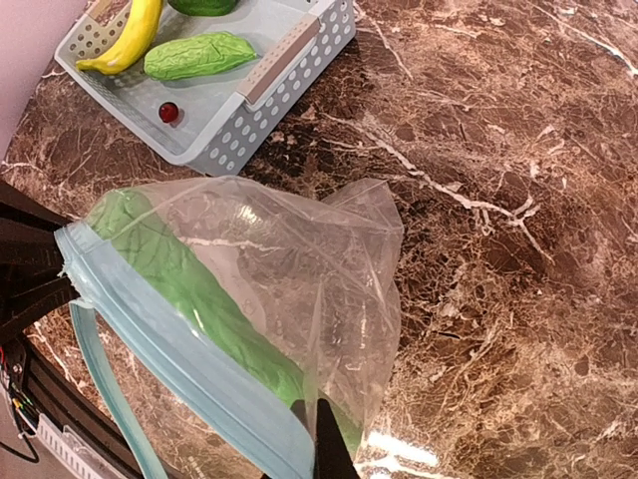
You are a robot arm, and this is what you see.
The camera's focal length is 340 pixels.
Operator: I want to know how far pixel (343, 442) is from the camera. Use millimeters.
Robot: 69
Operator: Would you say pixel (359, 48) or pixel (373, 394) is farther from the camera?
Robot: pixel (359, 48)
Operator: Pixel (350, 166) — depth? Use millimeters.
Robot: 271
Operator: Give me the range from the camera to pixel (492, 50). Use millimeters.
Robot: 258
Operator: Find out if pixel (394, 227) is farther than 100 millimetres from the camera
Robot: Yes
Operator: At what distance from the camera does pixel (493, 15) appear? Use millimeters.
Robot: 263
